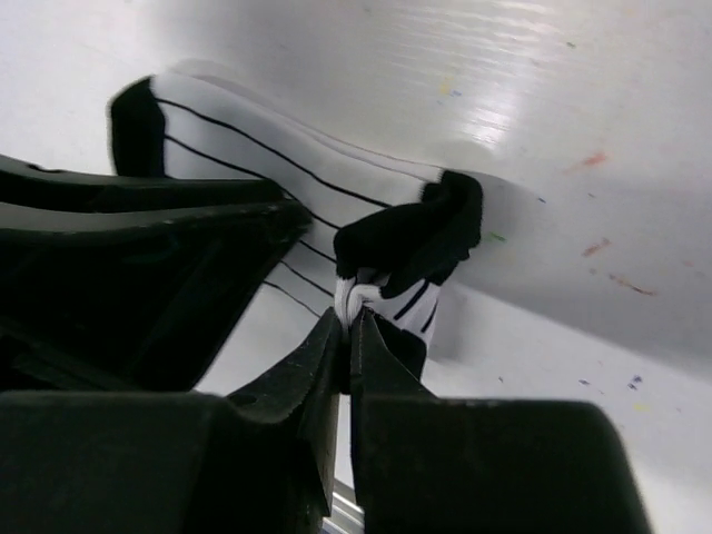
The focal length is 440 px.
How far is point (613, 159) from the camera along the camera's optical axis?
11.7 centimetres

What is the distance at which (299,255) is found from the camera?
191 mm

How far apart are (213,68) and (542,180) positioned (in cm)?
13.1

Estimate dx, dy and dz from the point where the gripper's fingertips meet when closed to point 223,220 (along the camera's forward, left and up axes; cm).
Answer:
(-0.8, 4.0, 3.3)

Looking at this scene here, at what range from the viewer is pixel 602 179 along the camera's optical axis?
121 mm

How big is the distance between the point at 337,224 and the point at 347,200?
0.011m

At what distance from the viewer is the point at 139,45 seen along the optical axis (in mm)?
184

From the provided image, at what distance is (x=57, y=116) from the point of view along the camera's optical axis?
0.800ft

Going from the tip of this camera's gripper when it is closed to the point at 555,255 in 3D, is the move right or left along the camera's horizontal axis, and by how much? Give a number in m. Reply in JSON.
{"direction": "right", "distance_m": 0.066}

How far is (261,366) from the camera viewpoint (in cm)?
26.8

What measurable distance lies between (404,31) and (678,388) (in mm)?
142

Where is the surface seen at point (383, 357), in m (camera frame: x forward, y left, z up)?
(0.099, -0.004, -0.021)

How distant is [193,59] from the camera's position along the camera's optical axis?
0.570 feet

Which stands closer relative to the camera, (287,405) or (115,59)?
(287,405)

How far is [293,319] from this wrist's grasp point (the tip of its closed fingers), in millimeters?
84

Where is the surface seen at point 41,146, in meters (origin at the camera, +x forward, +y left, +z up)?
(0.271, 0.202, 0.074)

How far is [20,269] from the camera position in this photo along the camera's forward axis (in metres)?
0.110

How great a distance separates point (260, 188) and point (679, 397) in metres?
0.165

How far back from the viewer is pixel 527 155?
0.128 meters

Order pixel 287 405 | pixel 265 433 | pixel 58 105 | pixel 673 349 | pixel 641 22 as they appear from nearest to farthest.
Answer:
pixel 265 433
pixel 287 405
pixel 641 22
pixel 673 349
pixel 58 105

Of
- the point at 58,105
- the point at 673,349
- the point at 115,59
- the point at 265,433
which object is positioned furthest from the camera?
the point at 58,105

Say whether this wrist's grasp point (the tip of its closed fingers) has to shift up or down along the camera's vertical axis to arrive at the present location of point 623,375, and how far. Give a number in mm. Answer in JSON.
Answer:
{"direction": "down", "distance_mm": 19}

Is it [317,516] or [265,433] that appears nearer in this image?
[265,433]

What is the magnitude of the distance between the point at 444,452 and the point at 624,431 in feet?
0.535

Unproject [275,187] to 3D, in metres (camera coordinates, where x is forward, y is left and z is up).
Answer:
(0.175, 0.036, 0.031)

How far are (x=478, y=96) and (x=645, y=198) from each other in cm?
5.4

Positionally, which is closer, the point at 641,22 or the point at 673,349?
the point at 641,22
